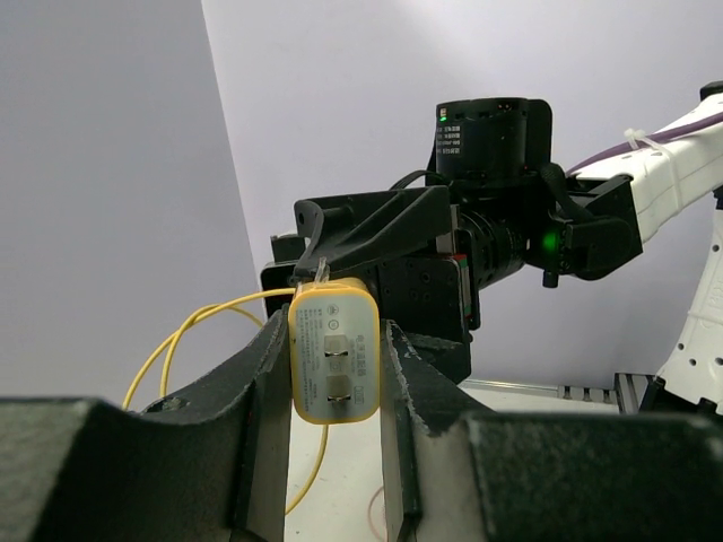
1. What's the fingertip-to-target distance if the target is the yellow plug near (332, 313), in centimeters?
~2.1 cm.
